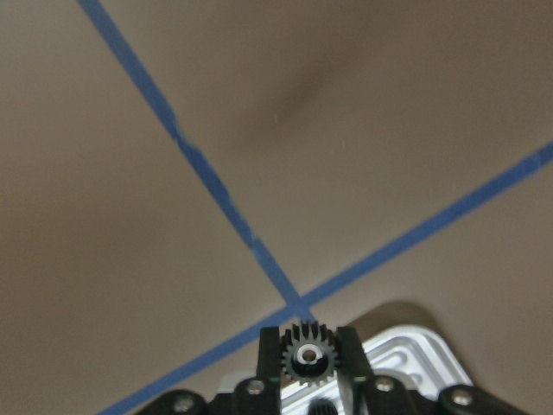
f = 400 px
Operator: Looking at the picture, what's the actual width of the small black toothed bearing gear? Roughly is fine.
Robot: 18 mm.
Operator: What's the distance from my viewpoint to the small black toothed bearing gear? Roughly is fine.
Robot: 138 mm.
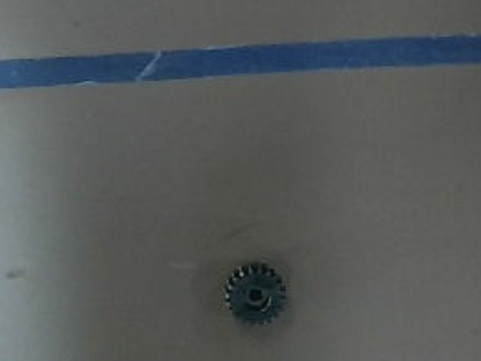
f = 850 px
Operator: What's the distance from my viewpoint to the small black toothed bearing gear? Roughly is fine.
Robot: 314 mm.
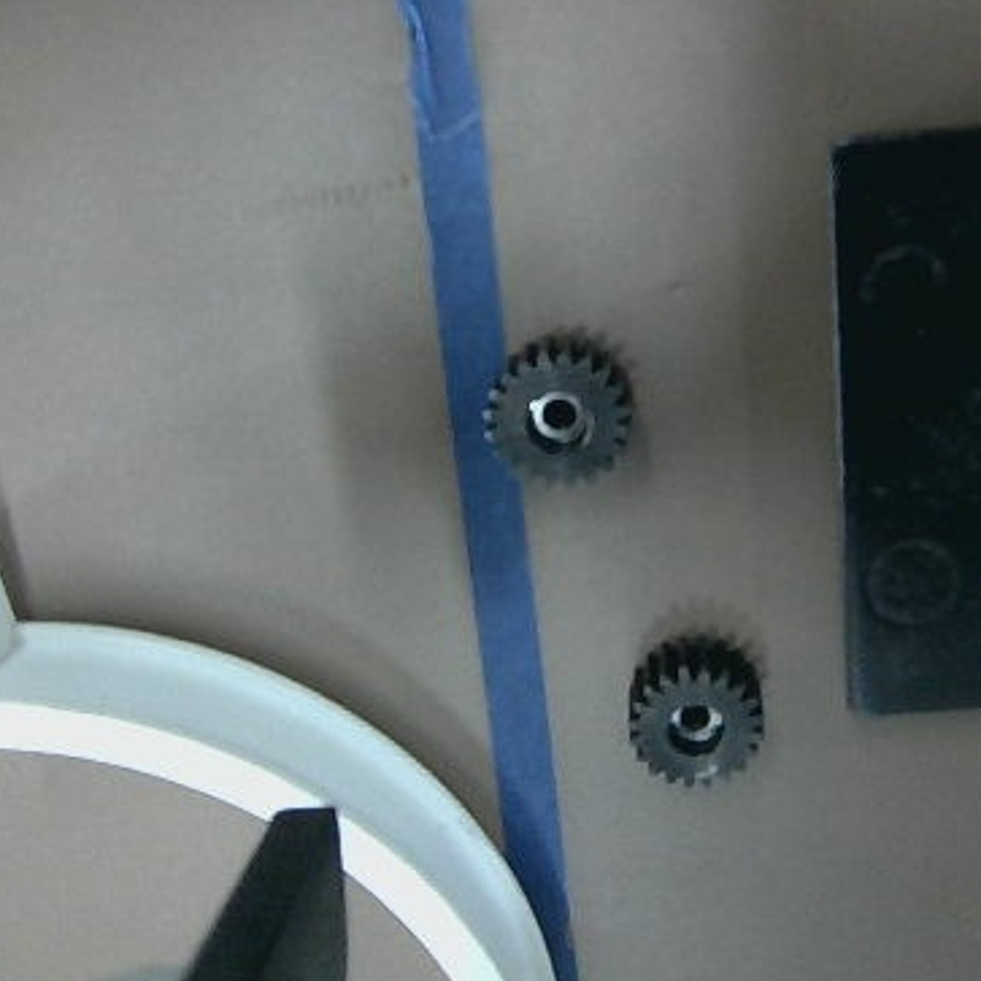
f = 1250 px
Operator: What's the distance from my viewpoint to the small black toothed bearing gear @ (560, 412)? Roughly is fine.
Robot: 187 mm.
